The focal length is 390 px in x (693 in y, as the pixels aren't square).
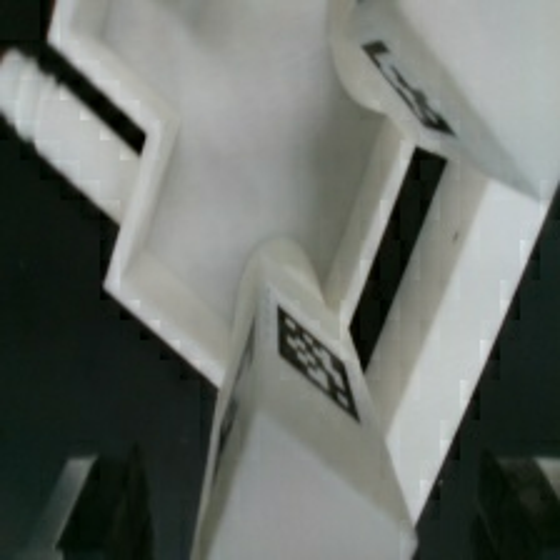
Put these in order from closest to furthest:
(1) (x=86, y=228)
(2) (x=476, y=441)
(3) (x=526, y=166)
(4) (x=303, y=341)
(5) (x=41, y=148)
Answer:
(3) (x=526, y=166), (4) (x=303, y=341), (5) (x=41, y=148), (1) (x=86, y=228), (2) (x=476, y=441)

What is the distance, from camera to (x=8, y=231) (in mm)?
146

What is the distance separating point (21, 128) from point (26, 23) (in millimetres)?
27

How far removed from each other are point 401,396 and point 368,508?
0.247ft

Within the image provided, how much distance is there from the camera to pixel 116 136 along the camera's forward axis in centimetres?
12.9

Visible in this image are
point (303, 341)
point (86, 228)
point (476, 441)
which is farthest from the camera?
point (476, 441)

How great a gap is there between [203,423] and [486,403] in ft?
0.387

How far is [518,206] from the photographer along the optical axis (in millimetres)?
124

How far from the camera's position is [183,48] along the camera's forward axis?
0.137 meters

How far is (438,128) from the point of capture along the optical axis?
8.8 cm

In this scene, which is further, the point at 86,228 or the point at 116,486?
the point at 86,228

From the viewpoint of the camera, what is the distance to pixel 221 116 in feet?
0.462

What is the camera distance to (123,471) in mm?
75

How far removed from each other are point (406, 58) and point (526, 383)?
13.3cm

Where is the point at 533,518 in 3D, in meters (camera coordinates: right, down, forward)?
(0.044, 0.024, 0.070)

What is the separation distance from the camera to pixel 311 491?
0.206 ft

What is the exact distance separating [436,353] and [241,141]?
7.9cm

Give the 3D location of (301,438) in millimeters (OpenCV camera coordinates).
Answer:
(3, 15, 63)

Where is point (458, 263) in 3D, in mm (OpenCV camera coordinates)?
(56, -2, 127)

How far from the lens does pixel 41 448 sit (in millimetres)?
159

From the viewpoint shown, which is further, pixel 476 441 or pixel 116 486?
pixel 476 441

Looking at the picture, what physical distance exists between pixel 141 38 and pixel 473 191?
11.5 centimetres

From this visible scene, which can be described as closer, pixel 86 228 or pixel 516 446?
pixel 86 228
